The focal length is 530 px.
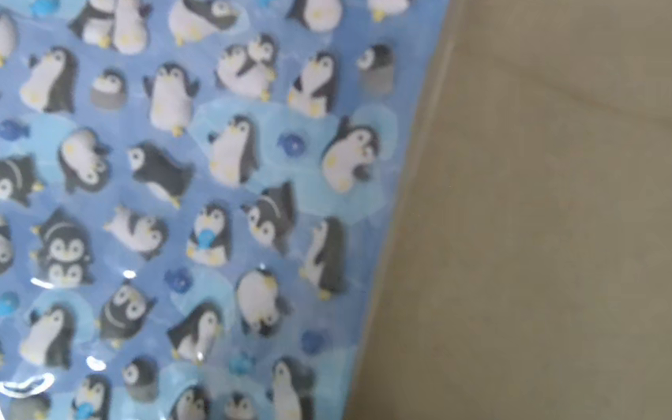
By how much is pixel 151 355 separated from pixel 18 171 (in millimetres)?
42

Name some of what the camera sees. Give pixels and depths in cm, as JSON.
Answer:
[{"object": "blue penguin sheet", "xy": [173, 70], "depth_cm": 9.5}]

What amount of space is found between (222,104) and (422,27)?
3.8 centimetres

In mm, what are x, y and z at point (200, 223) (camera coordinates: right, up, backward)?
(-26, -2, -98)

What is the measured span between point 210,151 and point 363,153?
0.092 feet

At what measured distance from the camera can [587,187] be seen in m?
0.101

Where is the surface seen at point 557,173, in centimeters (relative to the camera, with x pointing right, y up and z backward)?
(4.0, 0.7, -10.1)

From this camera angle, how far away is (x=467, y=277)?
10.3 cm

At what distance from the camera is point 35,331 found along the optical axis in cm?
10.0

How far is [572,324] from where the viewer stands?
103mm

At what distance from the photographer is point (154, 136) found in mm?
96

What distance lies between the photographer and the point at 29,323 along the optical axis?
10.0cm

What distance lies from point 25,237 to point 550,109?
0.334 feet

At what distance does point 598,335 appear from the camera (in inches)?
4.07

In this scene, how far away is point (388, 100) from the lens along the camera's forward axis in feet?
0.316
